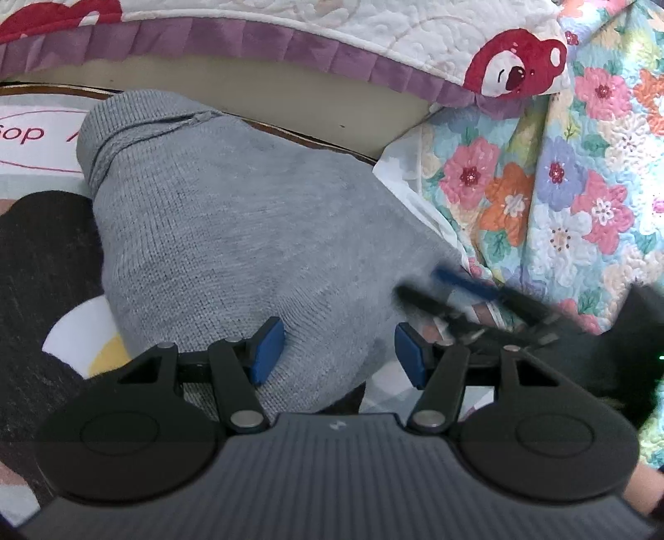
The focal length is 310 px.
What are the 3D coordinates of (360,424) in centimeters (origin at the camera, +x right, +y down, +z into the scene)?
(0.6, 3.5, 6.2)

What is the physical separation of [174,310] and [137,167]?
3.38 inches

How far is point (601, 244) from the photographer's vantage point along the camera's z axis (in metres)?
0.45

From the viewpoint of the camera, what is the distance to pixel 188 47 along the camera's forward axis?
0.25m

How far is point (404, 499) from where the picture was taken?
0.135 ft

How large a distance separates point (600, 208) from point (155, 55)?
2.492ft

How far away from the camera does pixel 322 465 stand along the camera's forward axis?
0.05 m

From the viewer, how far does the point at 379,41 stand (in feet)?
1.07

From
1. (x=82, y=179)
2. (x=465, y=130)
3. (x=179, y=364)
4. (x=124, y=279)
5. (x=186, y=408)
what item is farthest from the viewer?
(x=465, y=130)

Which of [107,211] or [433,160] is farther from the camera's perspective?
[433,160]

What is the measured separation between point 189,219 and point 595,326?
650 mm

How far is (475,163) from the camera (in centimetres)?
55.5

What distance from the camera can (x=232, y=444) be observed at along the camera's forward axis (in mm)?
54

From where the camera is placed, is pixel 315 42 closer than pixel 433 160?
Yes

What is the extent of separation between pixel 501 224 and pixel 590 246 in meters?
0.20

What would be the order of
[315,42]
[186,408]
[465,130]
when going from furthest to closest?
[465,130] > [315,42] > [186,408]

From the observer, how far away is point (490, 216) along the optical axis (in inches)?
23.87

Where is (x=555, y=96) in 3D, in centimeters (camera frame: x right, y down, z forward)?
(43.4, -32.8, 43.9)

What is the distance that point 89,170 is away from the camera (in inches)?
5.86

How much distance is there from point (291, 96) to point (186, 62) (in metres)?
0.15

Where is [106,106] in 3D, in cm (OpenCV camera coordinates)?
(-15.2, -10.4, 14.8)

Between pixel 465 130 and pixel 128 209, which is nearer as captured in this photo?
pixel 128 209

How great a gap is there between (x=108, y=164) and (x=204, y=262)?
3.61 inches
